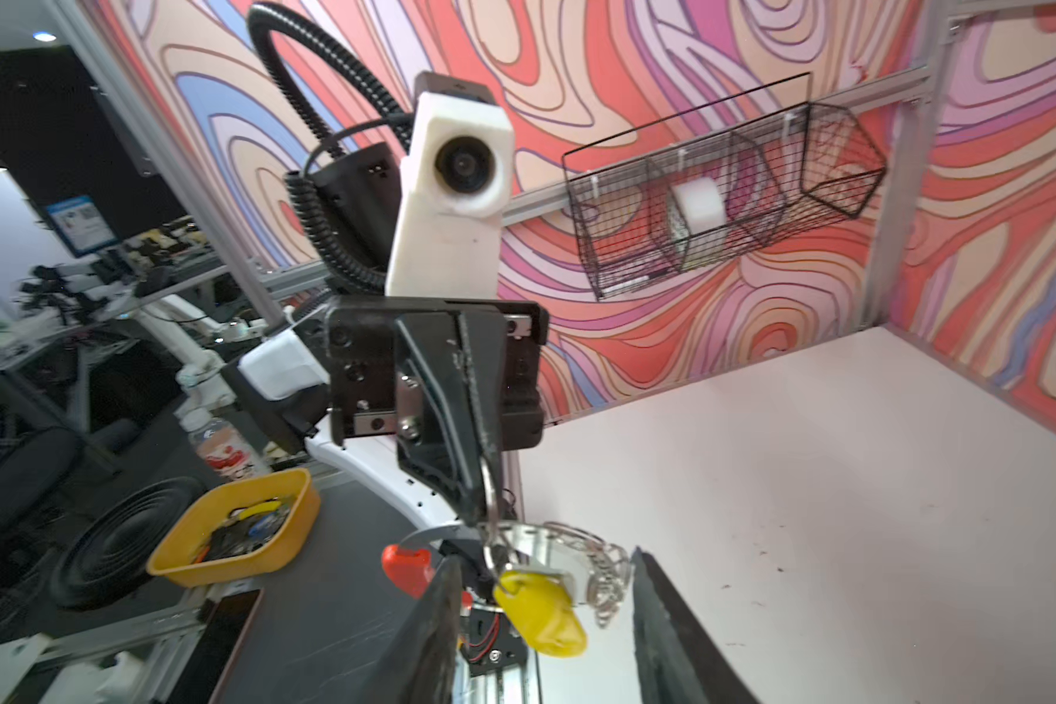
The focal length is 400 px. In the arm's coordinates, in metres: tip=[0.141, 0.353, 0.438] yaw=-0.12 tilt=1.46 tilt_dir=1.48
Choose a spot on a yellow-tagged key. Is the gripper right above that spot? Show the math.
Yellow-tagged key: pixel (537, 602)
Spot straight below the gripper: (564, 651)
Error right in the picture ≈ -0.004 m
Error up in the picture ≈ 0.005 m
Picture right, in the arm's axes = (cos(yaw), sin(yaw)) = (cos(-0.12), sin(-0.12)) = (0.993, -0.120)
Picture up, in the arm's axes = (-sin(yaw), cos(yaw)) = (0.120, 0.993)
Move = error right * picture right + error up * picture up = -0.004 * (0.993, -0.120) + 0.005 * (0.120, 0.993) = (-0.003, 0.005) m
Goal = tip + move = (0.141, 0.353) + (-0.003, 0.005) = (0.138, 0.358) m
Distance to move = sqrt((-0.003)^2 + 0.005^2) = 0.006 m
Lined up (within 0.02 m)? 0.006 < 0.02, so yes
